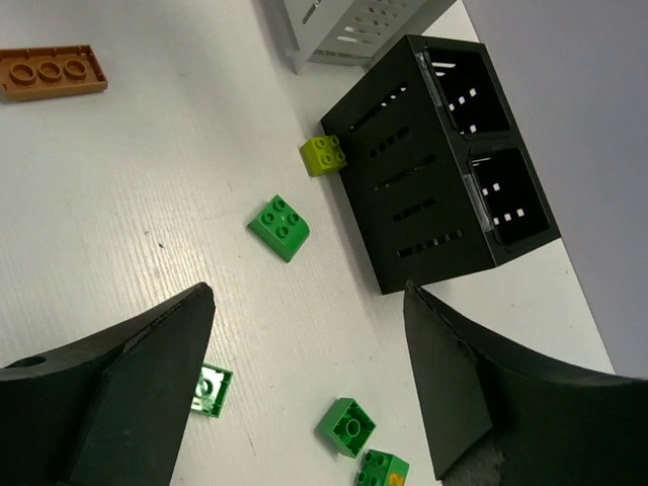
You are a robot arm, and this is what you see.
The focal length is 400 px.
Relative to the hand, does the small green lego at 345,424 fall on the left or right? The small green lego at 345,424? right.
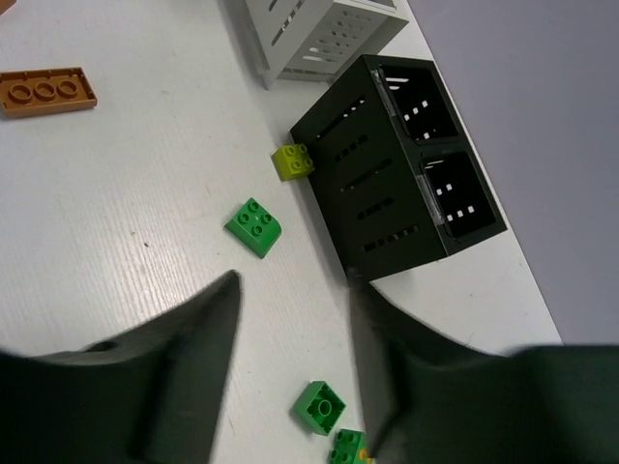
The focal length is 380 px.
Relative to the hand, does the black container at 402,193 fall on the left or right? The black container at 402,193? right.
